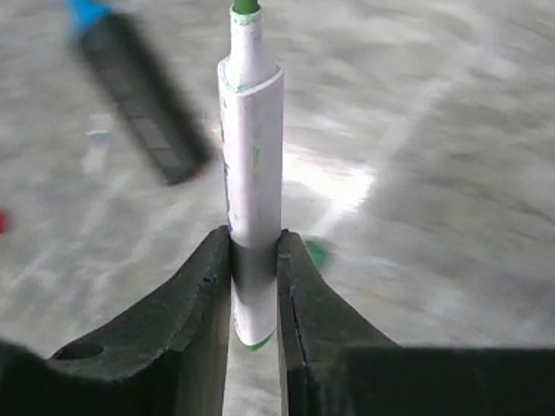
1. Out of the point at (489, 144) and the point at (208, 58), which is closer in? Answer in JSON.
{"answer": "point at (489, 144)"}
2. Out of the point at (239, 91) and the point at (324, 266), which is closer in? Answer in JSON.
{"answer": "point at (239, 91)"}
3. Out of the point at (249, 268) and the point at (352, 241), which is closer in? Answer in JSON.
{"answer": "point at (249, 268)"}
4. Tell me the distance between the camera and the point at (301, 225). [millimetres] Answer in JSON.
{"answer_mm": 228}
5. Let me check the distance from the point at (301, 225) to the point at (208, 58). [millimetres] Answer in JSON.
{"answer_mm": 77}
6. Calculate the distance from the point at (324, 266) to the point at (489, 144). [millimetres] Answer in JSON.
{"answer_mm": 77}
